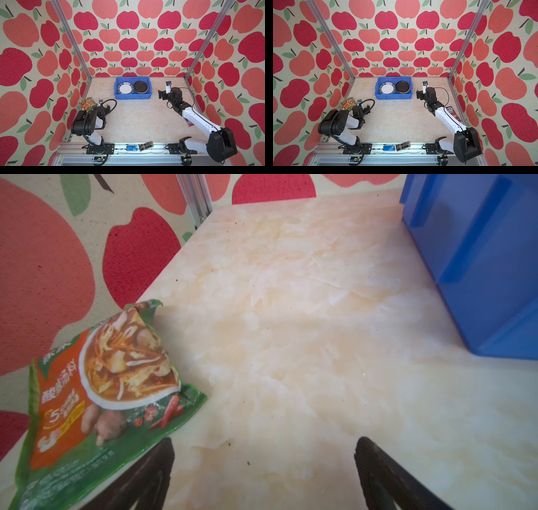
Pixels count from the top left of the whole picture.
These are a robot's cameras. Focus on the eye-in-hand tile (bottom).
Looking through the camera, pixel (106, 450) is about twelve centimetres away.
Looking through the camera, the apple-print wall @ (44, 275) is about twenty centimetres away.
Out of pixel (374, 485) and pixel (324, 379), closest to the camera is pixel (374, 485).
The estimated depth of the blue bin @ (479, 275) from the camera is thirteen centimetres.
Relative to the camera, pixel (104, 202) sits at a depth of twenty-five centimetres.
